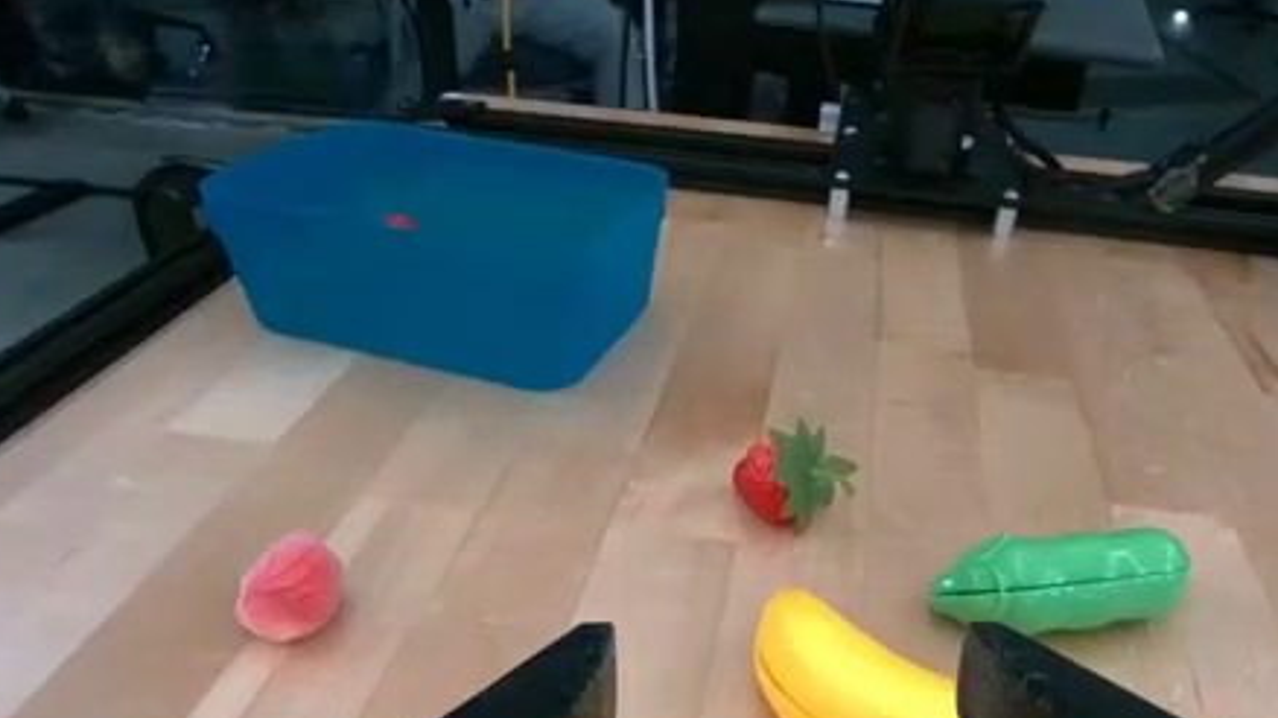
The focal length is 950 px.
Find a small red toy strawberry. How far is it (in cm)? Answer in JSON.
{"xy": [789, 477], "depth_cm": 33.4}
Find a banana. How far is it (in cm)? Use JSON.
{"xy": [865, 707], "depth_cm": 24.7}
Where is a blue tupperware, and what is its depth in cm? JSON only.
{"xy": [444, 249], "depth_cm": 38.2}
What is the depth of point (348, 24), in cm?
326.5
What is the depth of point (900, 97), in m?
0.591
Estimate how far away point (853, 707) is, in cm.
24.8
